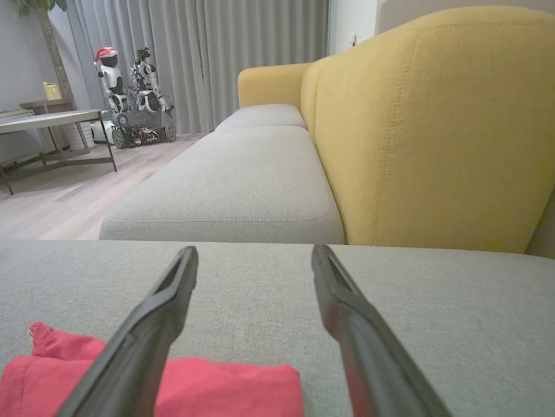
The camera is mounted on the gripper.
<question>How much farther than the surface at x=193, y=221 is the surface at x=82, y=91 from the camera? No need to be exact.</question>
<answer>276 cm</answer>
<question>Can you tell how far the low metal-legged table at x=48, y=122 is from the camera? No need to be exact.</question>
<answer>174 cm</answer>
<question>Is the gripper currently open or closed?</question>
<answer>Open</answer>
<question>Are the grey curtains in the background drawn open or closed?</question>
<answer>Closed</answer>
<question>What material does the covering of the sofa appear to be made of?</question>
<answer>Woven fabric</answer>
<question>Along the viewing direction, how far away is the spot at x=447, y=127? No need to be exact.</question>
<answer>45 cm</answer>
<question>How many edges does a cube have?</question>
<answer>Twelve edges</answer>
